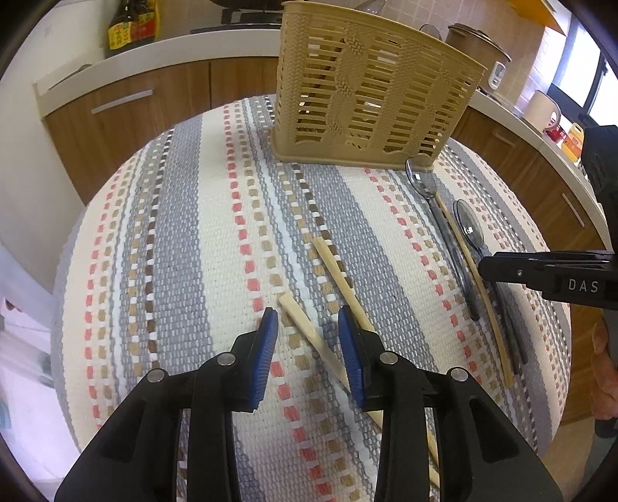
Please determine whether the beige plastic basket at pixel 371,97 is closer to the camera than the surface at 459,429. no
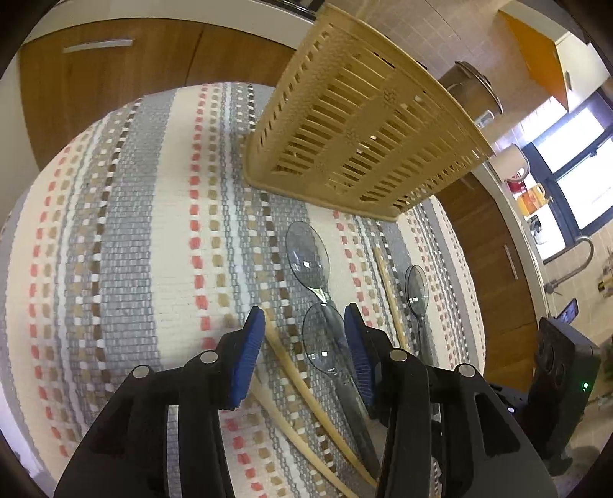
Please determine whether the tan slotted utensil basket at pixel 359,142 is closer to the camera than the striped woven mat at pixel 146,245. no
